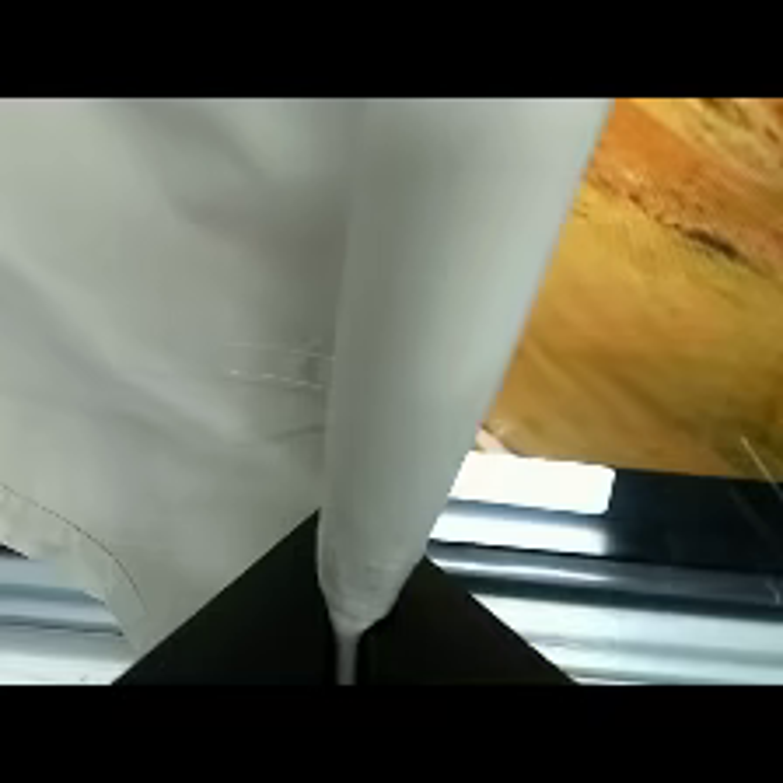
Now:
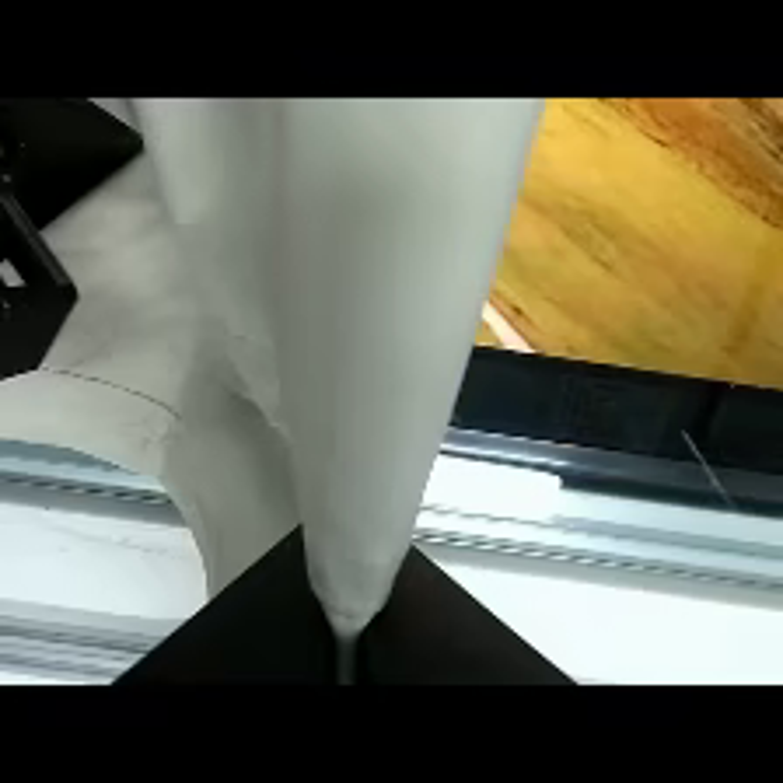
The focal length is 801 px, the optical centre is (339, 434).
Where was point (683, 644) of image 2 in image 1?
out of view
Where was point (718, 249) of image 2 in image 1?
[769, 328]
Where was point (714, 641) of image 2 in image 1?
out of view
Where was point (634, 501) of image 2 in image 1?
[678, 617]
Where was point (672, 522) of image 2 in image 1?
[728, 638]
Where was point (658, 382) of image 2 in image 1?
[701, 484]
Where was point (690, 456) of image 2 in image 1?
[746, 565]
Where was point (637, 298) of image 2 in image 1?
[668, 390]
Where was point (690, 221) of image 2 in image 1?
[731, 297]
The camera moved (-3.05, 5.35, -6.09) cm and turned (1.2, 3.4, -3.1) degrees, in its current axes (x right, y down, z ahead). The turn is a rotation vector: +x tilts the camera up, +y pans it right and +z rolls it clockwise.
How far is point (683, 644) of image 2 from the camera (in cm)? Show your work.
Match in image 1: out of view, so can't triangulate
Depth: about 42.3 cm
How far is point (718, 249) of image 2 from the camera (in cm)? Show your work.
Match in image 1: (769, 328)
Lens distortion: small
Without the rotation = (769, 328) rotated by (-1.2, -3.4, 3.1) degrees = (713, 369)
Disparity in y = 369 - 249 = 120 px
Pixels from centre = 369 - 434 = -65 px
Depth = (focal length * move down - pixels from centre * move ahead) / disparity = (801 * 5.35 - (-65) * (-6.09)) / 120 = (4285.35 - 395.85) / 120 = 3889.5 / 120 = 32.4 cm
